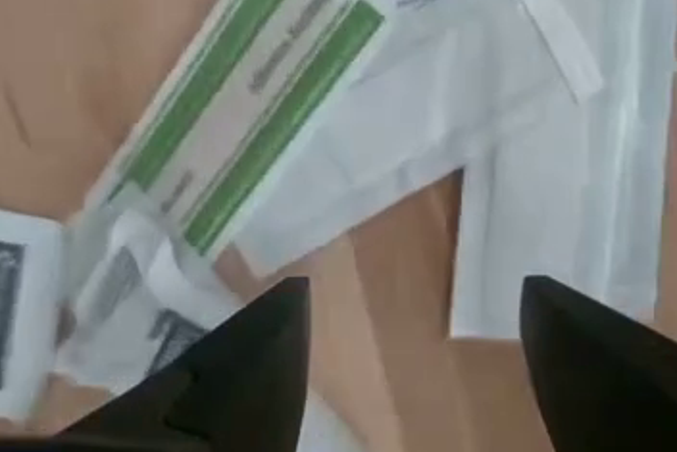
Input: If x increases rightward in the image, is the image x of the green-printed packet at 291,35 minus the image x of the plain white packet at 489,50 negative or positive?
Output: negative
Input: If the box drawn around the plain white packet at 489,50 is expanded until it covers the green-printed packet at 291,35 too, which vertical edge of the box stays where it was, the left or right one?
Output: right
